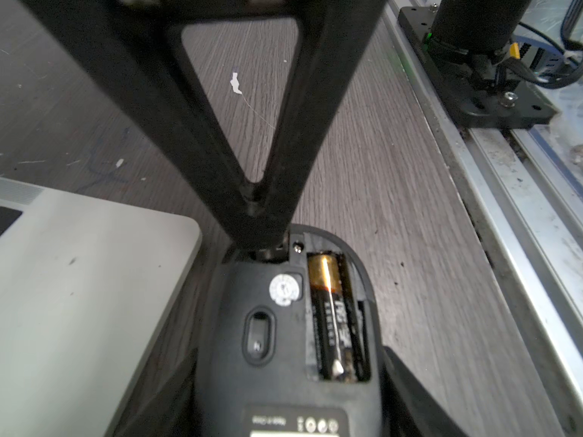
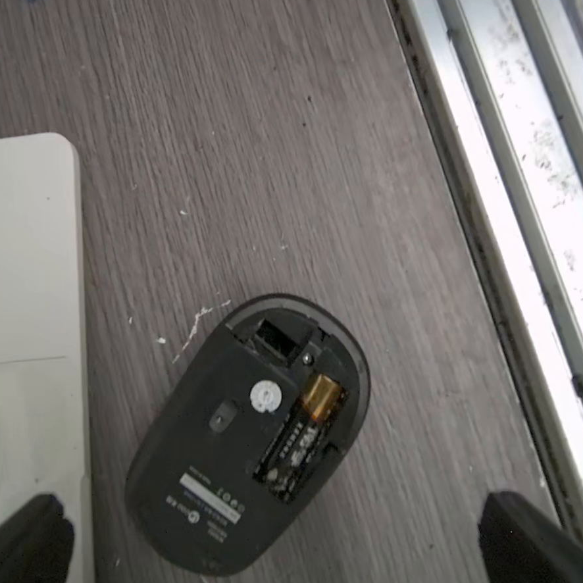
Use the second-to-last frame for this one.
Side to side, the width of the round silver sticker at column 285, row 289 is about 1.1 cm.
